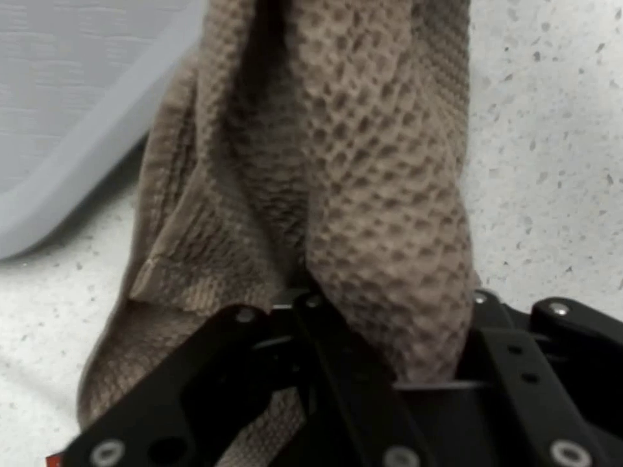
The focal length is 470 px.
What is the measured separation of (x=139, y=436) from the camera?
0.263 feet

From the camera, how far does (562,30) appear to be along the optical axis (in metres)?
0.156

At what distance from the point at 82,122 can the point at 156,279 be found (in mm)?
60

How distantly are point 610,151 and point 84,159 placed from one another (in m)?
0.179

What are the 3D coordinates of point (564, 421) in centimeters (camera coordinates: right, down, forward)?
(4.0, 3.0, 7.9)

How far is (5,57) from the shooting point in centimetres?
15.0

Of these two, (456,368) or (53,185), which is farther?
(53,185)

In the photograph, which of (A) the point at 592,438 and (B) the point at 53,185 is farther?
(B) the point at 53,185

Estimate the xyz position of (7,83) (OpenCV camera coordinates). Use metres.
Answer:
(-0.102, -0.050, 0.153)

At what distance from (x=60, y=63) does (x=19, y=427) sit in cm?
15.8

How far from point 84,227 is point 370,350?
125 mm

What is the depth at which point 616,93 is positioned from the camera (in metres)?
0.163

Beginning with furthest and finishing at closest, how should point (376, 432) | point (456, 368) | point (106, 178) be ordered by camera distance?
point (106, 178) → point (456, 368) → point (376, 432)

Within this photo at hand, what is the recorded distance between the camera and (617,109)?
165 mm

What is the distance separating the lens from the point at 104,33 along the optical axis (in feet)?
0.487

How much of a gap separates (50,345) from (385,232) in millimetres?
157

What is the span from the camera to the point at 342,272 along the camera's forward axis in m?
0.110

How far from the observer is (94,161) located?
0.506ft

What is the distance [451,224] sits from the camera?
109mm

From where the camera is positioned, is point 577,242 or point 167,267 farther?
point 577,242

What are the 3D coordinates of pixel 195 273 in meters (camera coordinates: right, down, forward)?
(-0.040, 0.014, 0.160)

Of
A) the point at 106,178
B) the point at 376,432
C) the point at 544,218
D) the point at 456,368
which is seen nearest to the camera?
the point at 376,432
